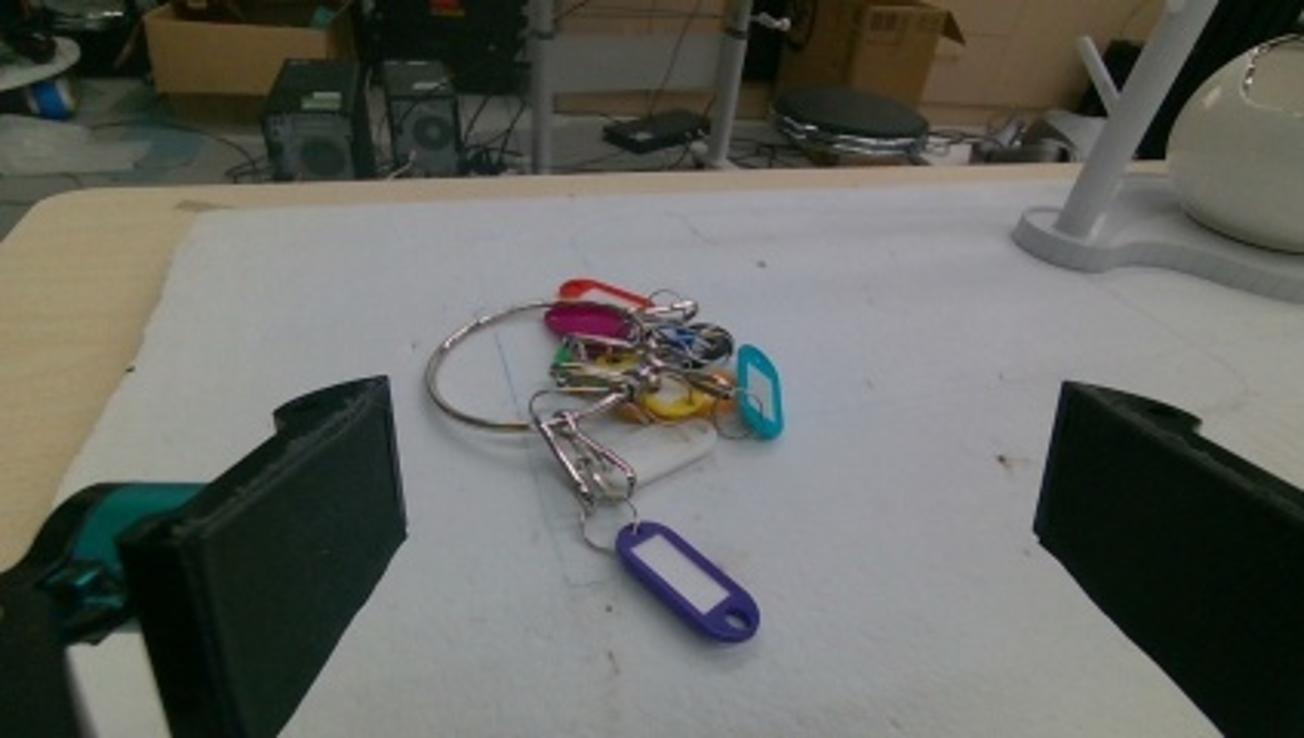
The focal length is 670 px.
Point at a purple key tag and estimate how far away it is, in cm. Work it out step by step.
Position in the image: (681, 576)
Edges: (623, 529), (750, 635)
Span in the image = √((750 − 623)² + (635 − 529)²) = 165 px
True span ≈ 4.8 cm
Depth = focal length × true span ÷ span in the image = 670 × 4.8 ÷ 165 = 19.5 cm
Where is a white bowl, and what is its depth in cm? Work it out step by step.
Position in the image: (1237, 130)
Edges: (1236, 59), (1236, 238)
Span in the image = 238 − 59 = 179 px
True span ≈ 10.7 cm
Depth = focal length × true span ÷ span in the image = 670 × 10.7 ÷ 179 = 40.1 cm
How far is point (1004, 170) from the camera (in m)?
0.585
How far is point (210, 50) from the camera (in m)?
2.004
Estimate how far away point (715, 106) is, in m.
2.007
